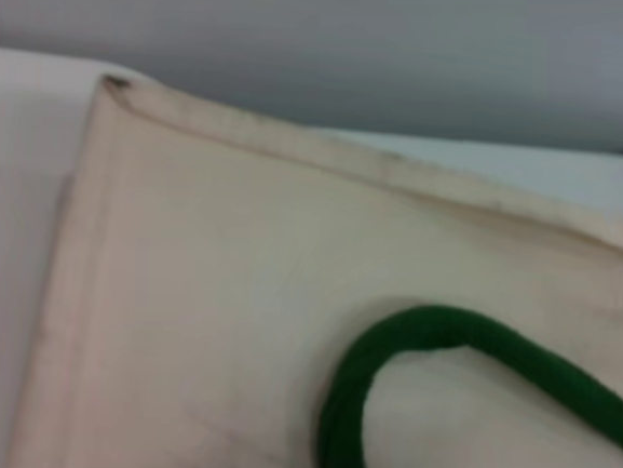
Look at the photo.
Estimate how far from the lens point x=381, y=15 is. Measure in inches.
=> I'd estimate 15 in.
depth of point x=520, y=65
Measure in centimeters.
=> I'd estimate 42 cm.
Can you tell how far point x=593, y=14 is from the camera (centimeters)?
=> 39 cm from the camera.
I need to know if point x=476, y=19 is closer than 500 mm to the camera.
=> Yes
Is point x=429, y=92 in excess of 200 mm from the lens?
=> Yes
